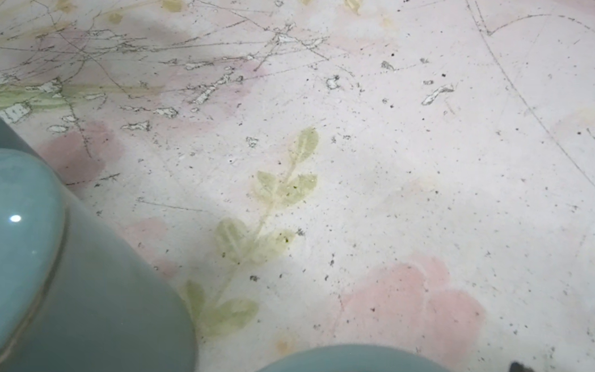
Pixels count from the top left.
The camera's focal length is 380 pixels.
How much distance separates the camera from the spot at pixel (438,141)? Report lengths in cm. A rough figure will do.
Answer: 20 cm.
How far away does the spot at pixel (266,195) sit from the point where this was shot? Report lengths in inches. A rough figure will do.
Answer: 8 in or so.
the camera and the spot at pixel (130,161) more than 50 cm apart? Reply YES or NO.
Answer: NO.
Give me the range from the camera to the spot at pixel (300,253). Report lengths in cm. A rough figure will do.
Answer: Roughly 18 cm from the viewpoint.
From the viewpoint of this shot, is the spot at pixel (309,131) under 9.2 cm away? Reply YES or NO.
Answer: NO.
